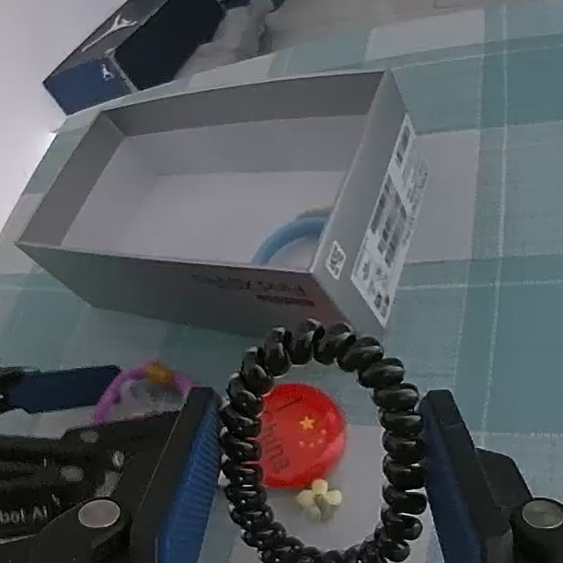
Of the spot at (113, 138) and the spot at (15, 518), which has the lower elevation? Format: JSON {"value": "spot at (113, 138)"}
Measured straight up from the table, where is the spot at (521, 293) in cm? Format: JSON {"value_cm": 0.0}
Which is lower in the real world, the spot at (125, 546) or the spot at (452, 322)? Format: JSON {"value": "spot at (452, 322)"}
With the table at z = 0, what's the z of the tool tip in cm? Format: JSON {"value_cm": 7.3}
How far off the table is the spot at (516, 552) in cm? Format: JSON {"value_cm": 10.4}
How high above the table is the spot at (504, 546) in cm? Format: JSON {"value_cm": 10.5}
